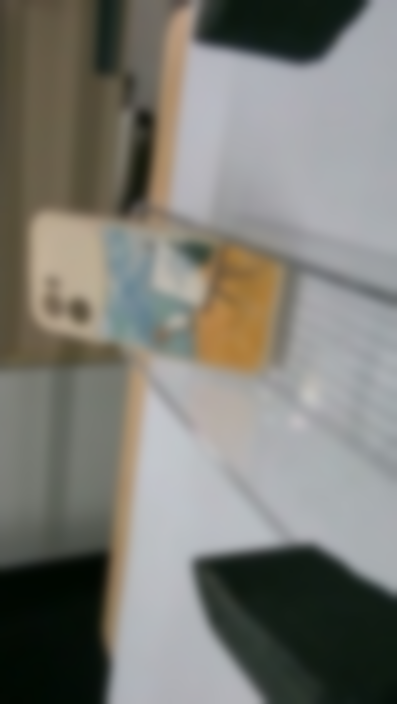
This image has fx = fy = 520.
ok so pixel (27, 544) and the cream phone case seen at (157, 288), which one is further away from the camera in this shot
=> Looks like pixel (27, 544).
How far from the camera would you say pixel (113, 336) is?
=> About 33.6 cm.
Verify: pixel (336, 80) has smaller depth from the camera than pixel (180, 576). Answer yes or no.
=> Yes
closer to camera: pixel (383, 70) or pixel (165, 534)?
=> pixel (383, 70)
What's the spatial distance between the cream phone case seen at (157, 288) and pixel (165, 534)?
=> 26.4 cm
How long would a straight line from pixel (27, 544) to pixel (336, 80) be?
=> Close to 184.3 cm.
